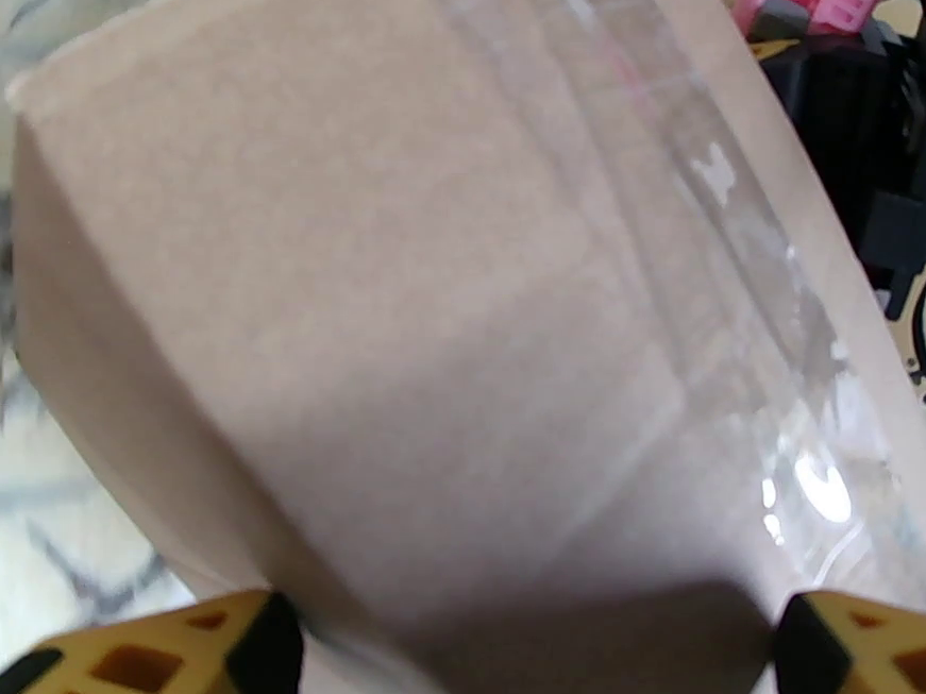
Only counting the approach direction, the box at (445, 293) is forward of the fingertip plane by 11 millimetres.
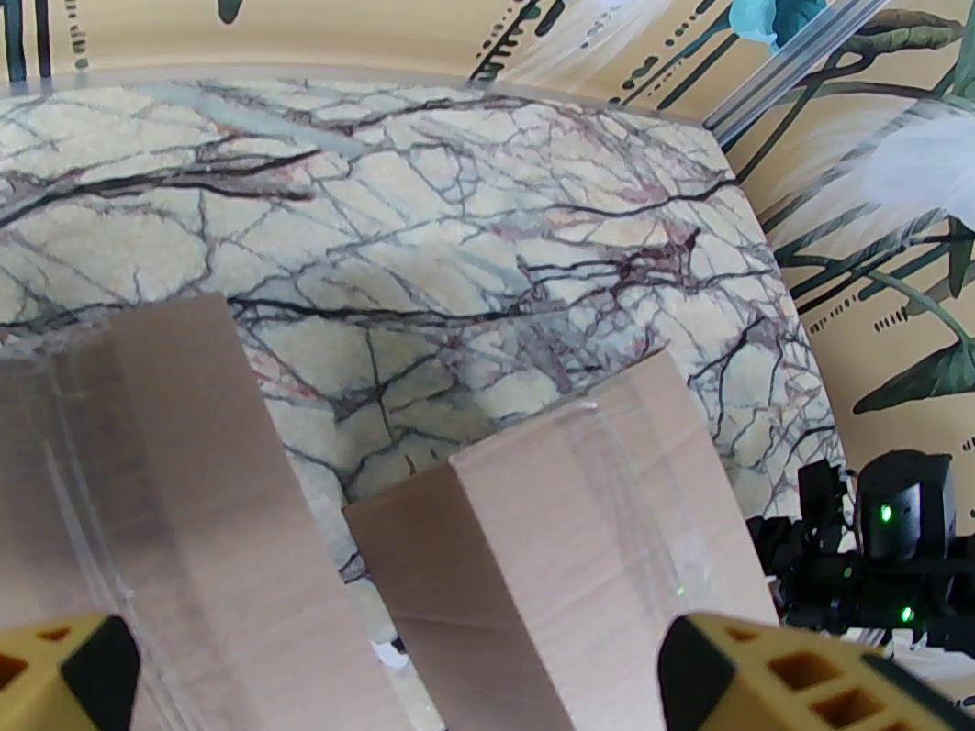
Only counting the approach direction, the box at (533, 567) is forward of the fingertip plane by 90 millimetres.
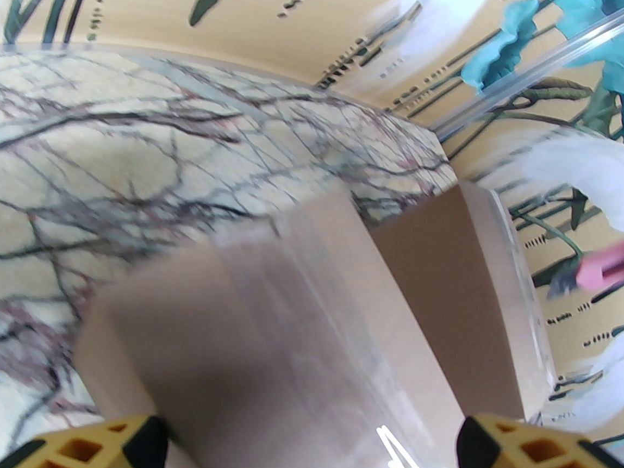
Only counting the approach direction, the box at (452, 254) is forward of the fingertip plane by 216 millimetres.
